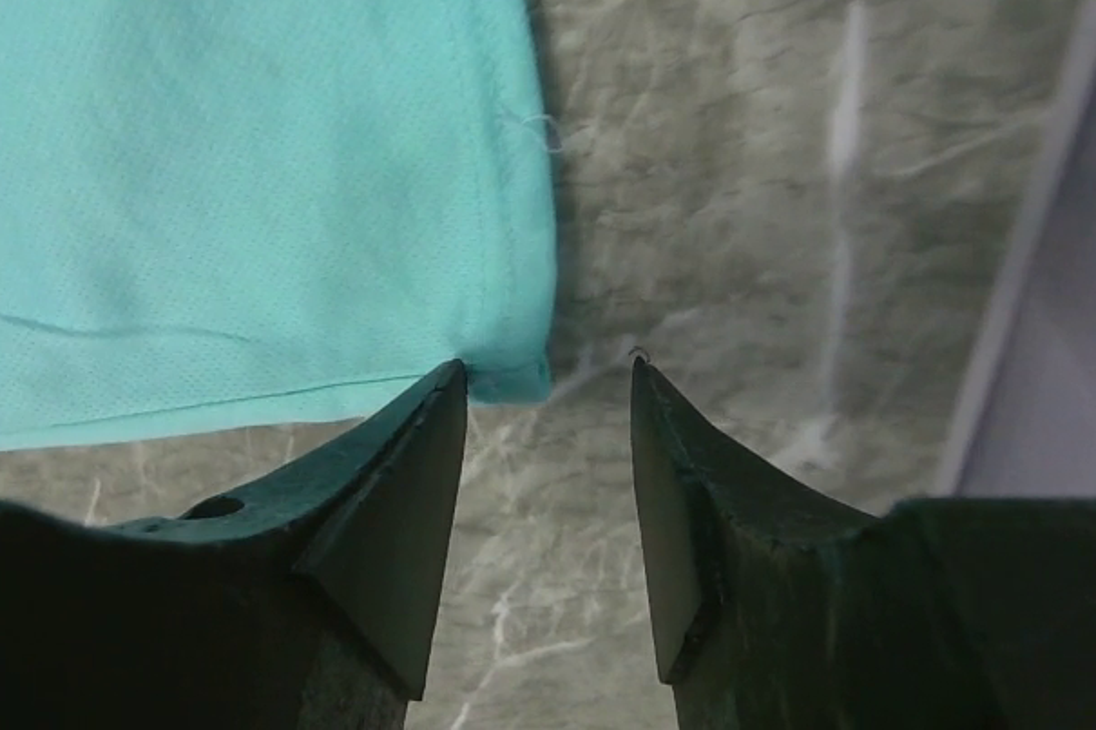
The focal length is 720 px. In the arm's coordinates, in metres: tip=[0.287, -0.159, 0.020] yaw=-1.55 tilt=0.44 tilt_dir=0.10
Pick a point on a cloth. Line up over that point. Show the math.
Cloth: at (263, 172)
Going straight down, the gripper lands at: (547, 359)
Error right in the image ≈ -0.056 m
Error up in the image ≈ 0.041 m
Image right, in the arm's axes = (cos(yaw), sin(yaw)) = (cos(-1.55), sin(-1.55)) = (0.021, -1.000)
Image up, in the arm's axes = (-sin(yaw), cos(yaw)) = (1.000, 0.021)
Move = error right · image right + error up · image up = -0.056 · (0.021, -1.000) + 0.041 · (1.000, 0.021) = (0.040, 0.057) m
Goal = tip + move = (0.287, -0.159) + (0.040, 0.057) = (0.327, -0.102) m
Distance to move = √(0.040² + 0.057²) = 0.070 m
Lined up already (within 0.02 m)? 0.070 ≥ 0.02, so no
